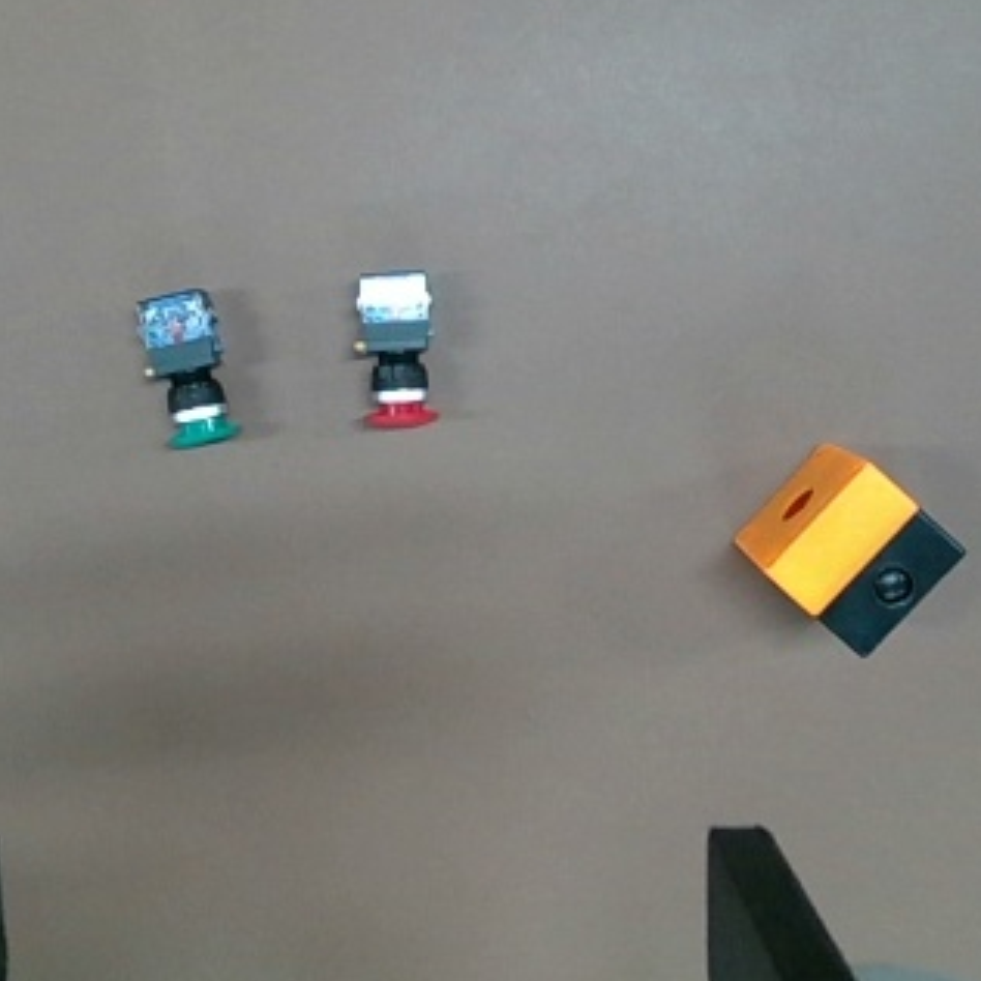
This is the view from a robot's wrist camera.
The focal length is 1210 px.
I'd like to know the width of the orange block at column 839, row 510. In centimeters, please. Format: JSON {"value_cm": 7}
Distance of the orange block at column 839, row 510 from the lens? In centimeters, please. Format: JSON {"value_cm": 56}
